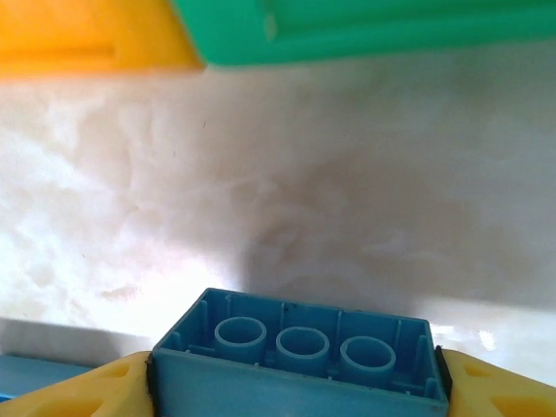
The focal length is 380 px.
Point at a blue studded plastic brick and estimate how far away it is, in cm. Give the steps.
Position in the image: (346, 406)
Endpoints: (154, 354), (445, 397)
Span in pixels = √((445 − 154)² + (397 − 354)²) = 294 px
Real span ≈ 6.1 cm
Distance from the camera = focal length × real span ÷ span in pixels = 380 × 6.1 ÷ 294 = 7.9 cm
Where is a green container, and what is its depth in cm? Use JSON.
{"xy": [233, 29], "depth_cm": 6.8}
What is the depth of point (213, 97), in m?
0.112
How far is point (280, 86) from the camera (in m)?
0.107
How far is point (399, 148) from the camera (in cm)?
10.5
